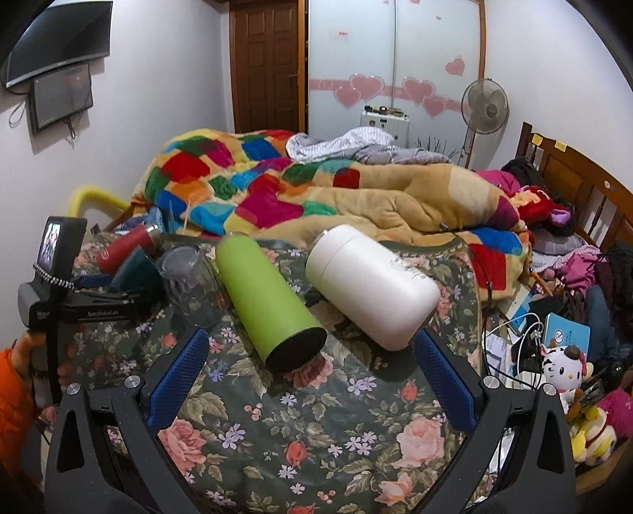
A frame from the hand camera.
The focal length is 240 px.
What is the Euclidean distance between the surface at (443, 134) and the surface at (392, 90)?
0.58 m
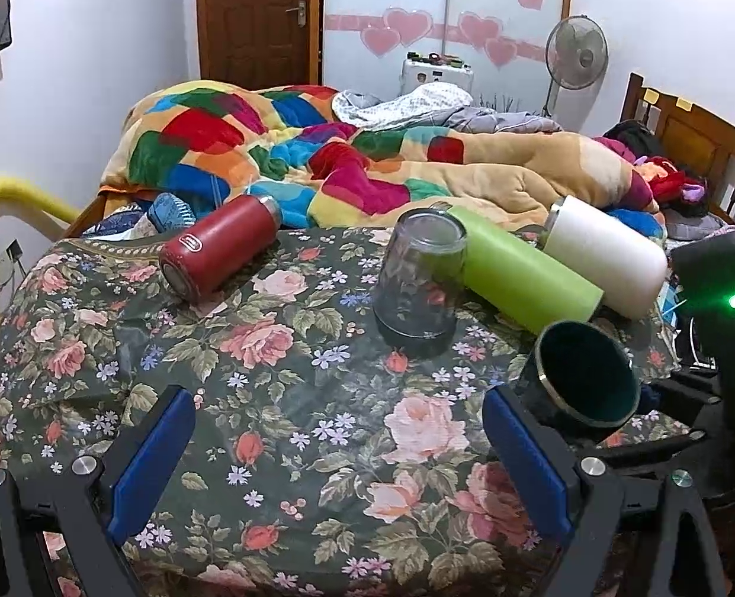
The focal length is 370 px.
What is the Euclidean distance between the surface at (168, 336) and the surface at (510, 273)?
0.29 m
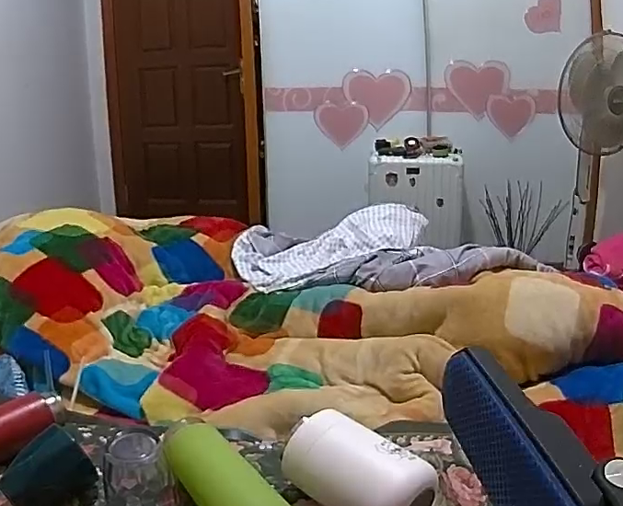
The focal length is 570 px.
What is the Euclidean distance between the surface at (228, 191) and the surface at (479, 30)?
1.59 m
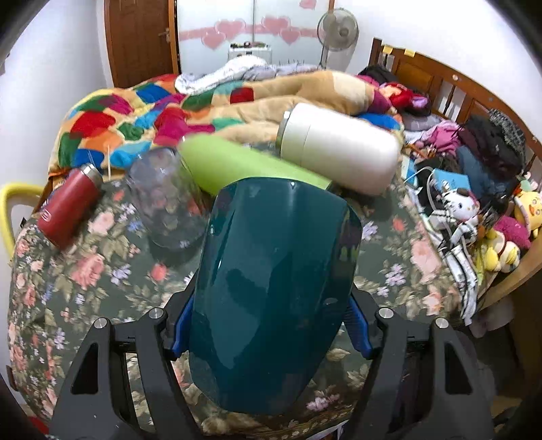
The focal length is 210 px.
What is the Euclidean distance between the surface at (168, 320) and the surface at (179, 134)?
0.50 m
